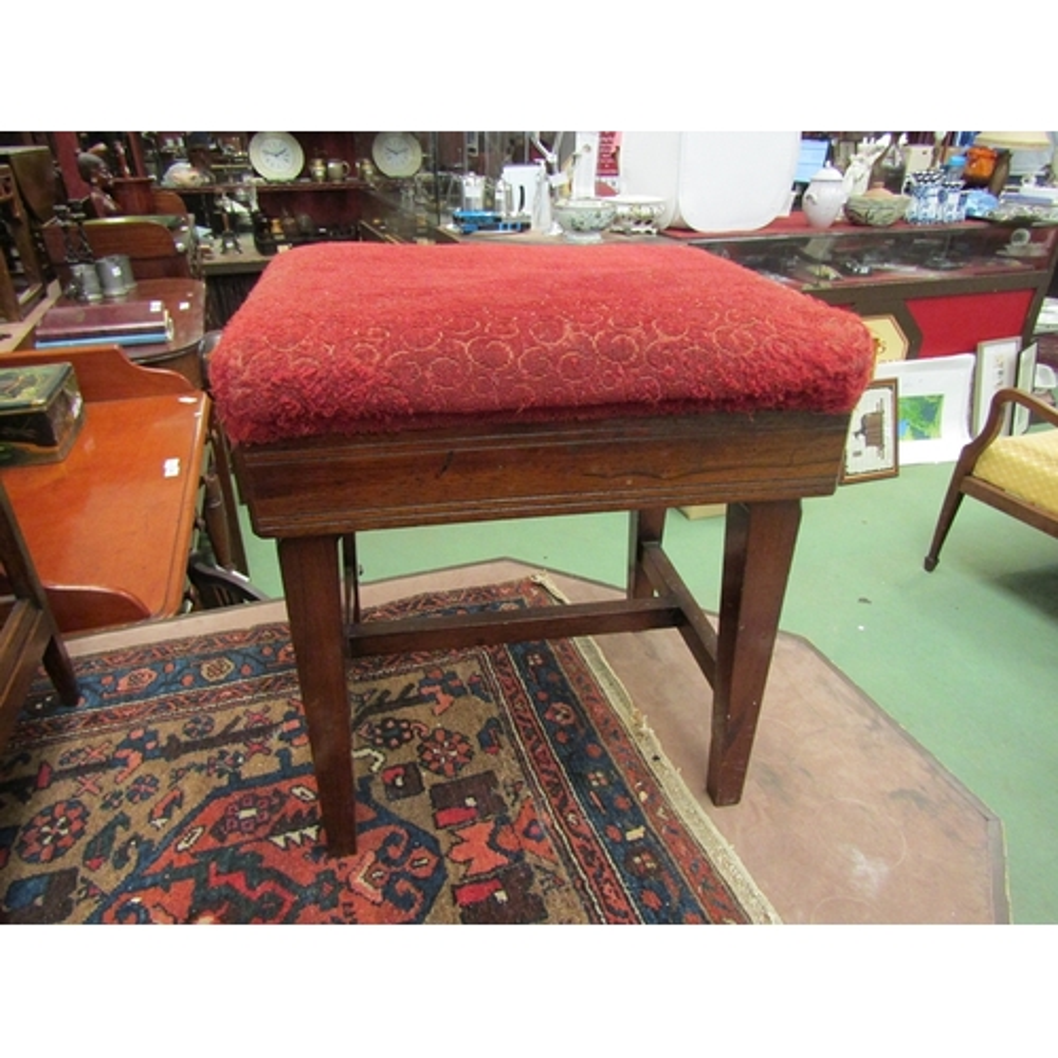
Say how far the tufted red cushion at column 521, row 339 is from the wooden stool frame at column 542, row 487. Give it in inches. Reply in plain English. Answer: Measured point to point, the tufted red cushion at column 521, row 339 and the wooden stool frame at column 542, row 487 are 4.6 inches apart.
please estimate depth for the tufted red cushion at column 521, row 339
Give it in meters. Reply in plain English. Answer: The tufted red cushion at column 521, row 339 has a depth from the camera of 0.663 meters.
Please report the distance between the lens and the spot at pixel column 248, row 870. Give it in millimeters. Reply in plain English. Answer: From the lens, the spot at pixel column 248, row 870 is about 859 millimeters away.
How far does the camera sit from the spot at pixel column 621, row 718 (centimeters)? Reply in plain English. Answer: The spot at pixel column 621, row 718 appears at a camera distance of 105.6 centimeters.
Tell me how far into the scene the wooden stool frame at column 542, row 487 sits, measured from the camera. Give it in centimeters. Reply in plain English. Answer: Measured from the camera, the wooden stool frame at column 542, row 487 is 71.8 centimeters away.
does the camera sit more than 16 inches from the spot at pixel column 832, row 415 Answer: Yes.
